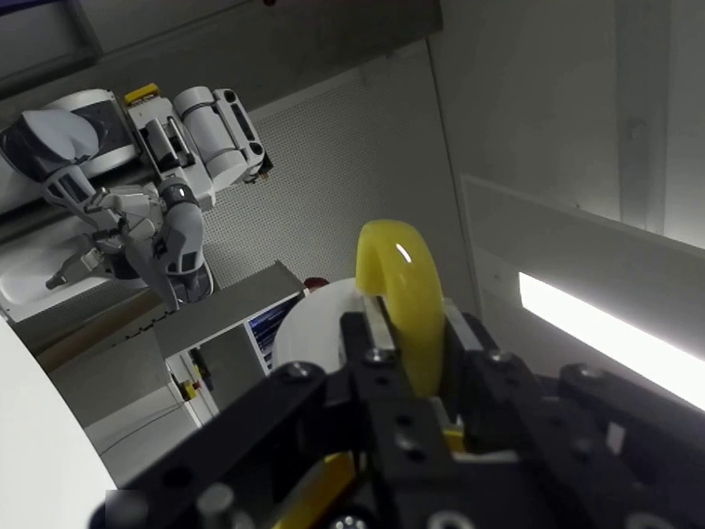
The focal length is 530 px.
State how much farther from the camera the point at (482, 85) is than the point at (649, 119).

72 centimetres

Between the point at (151, 25) and the point at (127, 122), which is further from where the shot was taken?

the point at (151, 25)

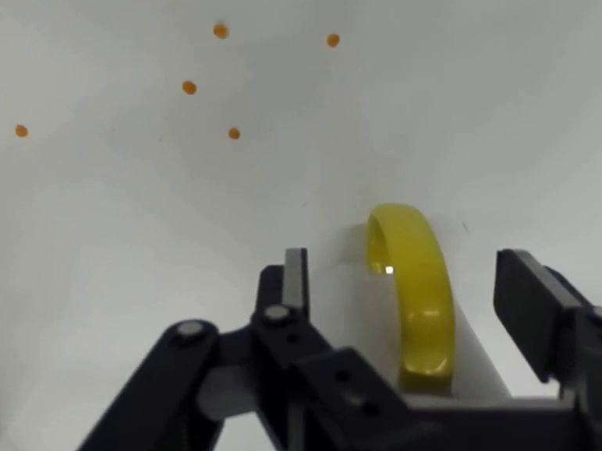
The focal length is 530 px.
Between the point at (148, 222) and the point at (598, 319), which is further from where the shot was taken?

the point at (148, 222)

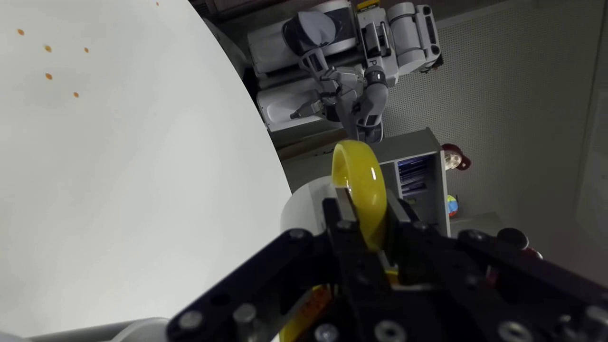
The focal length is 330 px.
Between the point at (203, 258) and the point at (547, 84), which is further from where the shot was taken?

the point at (547, 84)

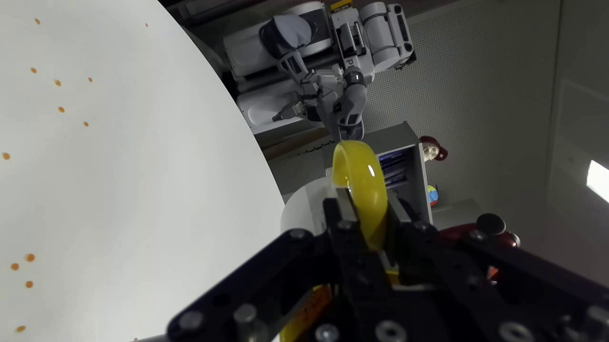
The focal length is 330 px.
Between the point at (216, 267) and the point at (368, 142), which is further from where the shot was taken?

the point at (368, 142)

